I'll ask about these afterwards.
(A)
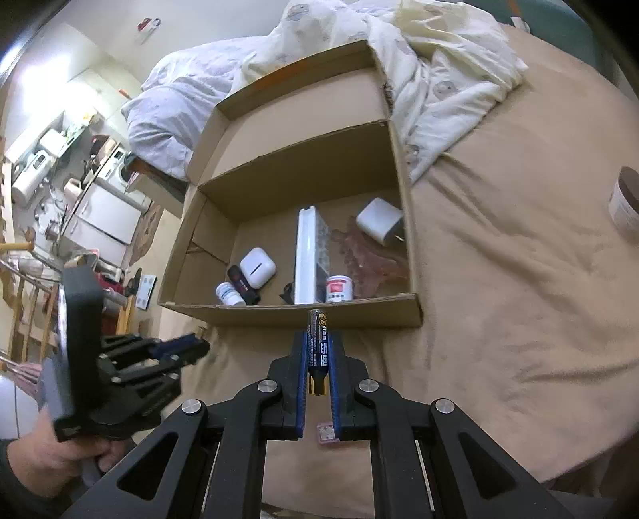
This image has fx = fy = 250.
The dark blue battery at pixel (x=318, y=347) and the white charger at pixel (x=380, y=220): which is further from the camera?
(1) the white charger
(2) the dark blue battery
1
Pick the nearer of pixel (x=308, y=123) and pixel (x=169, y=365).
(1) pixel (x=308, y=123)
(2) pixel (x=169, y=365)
2
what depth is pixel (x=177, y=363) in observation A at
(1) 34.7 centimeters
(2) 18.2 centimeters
2
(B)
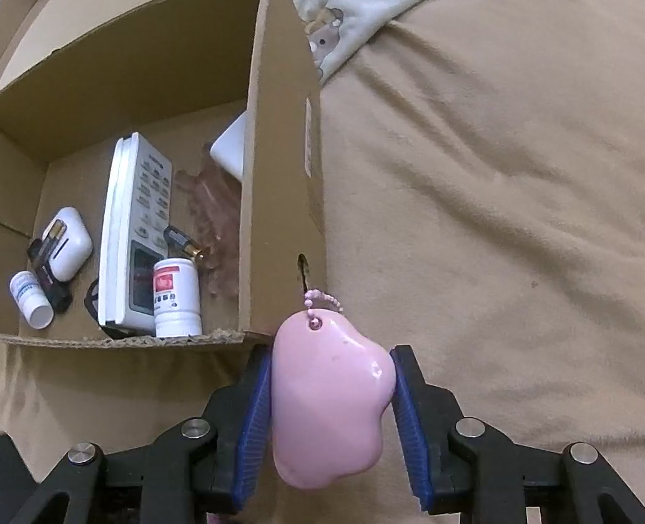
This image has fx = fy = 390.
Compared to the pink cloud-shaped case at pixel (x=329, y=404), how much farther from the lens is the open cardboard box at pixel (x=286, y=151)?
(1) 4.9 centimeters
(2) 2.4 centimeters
1
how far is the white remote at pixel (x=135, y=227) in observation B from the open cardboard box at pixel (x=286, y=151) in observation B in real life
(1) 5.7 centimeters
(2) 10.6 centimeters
2
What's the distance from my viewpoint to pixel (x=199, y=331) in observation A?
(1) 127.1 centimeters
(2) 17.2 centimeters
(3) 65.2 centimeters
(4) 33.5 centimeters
4
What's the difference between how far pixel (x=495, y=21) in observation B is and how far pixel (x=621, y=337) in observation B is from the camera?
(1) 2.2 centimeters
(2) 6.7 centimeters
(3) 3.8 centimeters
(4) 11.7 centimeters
2
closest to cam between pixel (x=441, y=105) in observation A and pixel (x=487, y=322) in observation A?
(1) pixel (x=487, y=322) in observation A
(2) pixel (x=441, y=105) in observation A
1
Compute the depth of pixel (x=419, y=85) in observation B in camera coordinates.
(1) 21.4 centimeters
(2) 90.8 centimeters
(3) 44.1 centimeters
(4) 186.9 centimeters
1
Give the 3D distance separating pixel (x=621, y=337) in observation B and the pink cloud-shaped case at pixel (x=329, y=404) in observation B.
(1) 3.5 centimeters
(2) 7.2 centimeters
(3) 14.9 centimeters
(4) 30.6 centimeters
3
